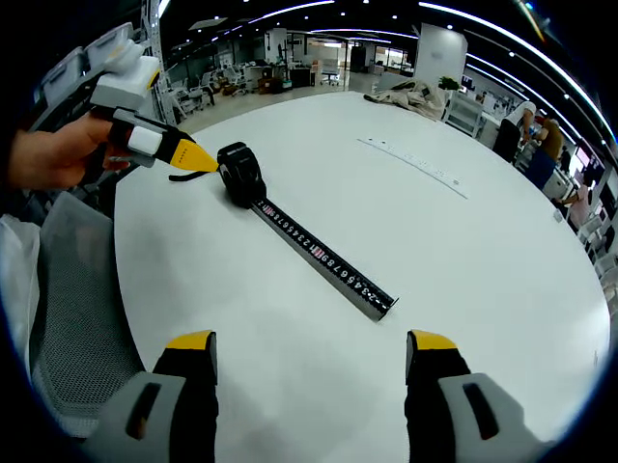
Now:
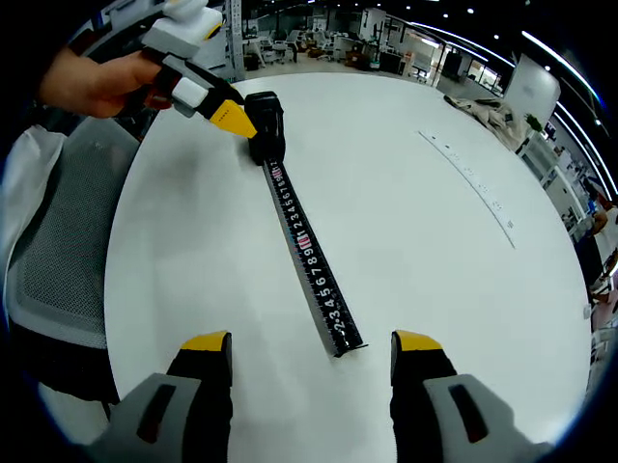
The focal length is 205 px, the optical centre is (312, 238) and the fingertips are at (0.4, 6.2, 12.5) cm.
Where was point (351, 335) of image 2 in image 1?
[383, 299]
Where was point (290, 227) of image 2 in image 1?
[301, 246]
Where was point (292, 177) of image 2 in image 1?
[280, 209]
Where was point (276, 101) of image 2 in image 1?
[248, 150]
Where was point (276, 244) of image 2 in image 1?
[297, 263]
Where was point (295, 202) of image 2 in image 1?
[296, 226]
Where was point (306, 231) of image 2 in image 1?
[316, 244]
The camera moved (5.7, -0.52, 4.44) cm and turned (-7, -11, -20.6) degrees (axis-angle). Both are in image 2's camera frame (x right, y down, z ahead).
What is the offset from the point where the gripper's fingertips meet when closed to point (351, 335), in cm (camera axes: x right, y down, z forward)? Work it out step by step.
Match in image 1: (383, 299)
Lens distortion: small
With the camera's turn undone = (383, 299) rotated by (7, 11, 20.6) degrees = (403, 305)
Shift in x = 403 - 351 = 52 px
Pixels from centre = 403 - 312 = 91 px
Depth = (focal length · move right - pixels from centre · move ahead) / shift = (205 · 5.7 - 91 · 4.44) / 52 = (1168.5 - 404.04) / 52 = 764.46 / 52 = 14.7 cm
Right of the camera ≈ 3.1 cm
Down from the camera ≈ 7.7 cm
From the fingertips = (right, down, depth) - fingertips = (3.1, 7.7, 14.7) - (0.4, 6.2, 12.5) = (2.7, 1.5, 2.2) cm
Between the fingers? no
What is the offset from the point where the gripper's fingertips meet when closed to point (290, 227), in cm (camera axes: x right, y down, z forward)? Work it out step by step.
Match in image 1: (301, 246)
Lens distortion: small
With the camera's turn undone = (301, 246) rotated by (7, 11, 20.6) degrees = (342, 224)
Shift in x = 342 - 290 = 52 px
Pixels from centre = 342 - 312 = 30 px
Depth = (focal length · move right - pixels from centre · move ahead) / shift = (205 · 5.7 - 30 · 4.44) / 52 = (1168.5 - 133.2) / 52 = 1035.3 / 52 = 19.9 cm
Right of the camera = (x - centre x) · depth / focal length = (290 - 312) · 19.9 / 205 = -2.1 cm
Down from the camera = (y - centre y) · depth / focal length = (227 - 238) · 19.9 / 205 = -1.1 cm
From the fingertips = (right, down, depth) - fingertips = (-2.1, -1.1, 19.9) - (0.4, 6.2, 12.5) = (-2.5, -7.3, 7.4) cm
Between the fingers? no
